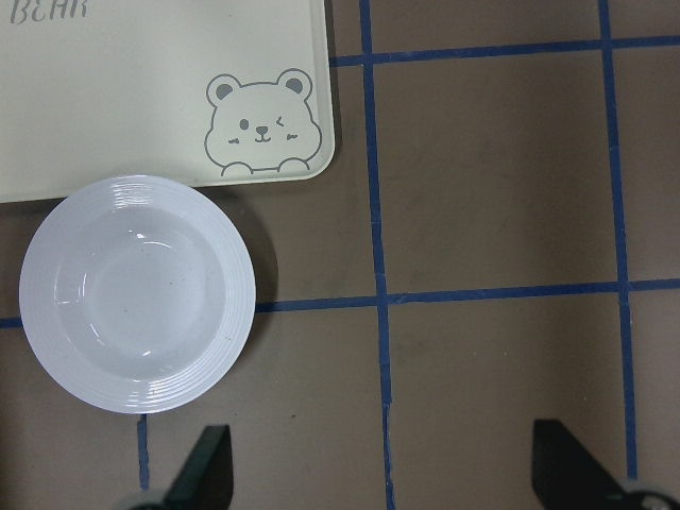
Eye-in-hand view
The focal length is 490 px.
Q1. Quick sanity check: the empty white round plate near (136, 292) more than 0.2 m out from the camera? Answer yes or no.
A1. Yes

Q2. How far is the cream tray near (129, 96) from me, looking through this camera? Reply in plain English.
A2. 0.490 m, roughly.

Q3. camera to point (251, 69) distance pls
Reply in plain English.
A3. Its depth is about 0.489 m.

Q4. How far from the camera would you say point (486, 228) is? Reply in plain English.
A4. Somewhere near 0.487 m.

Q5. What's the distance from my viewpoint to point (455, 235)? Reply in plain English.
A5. Roughly 0.488 m from the viewpoint.

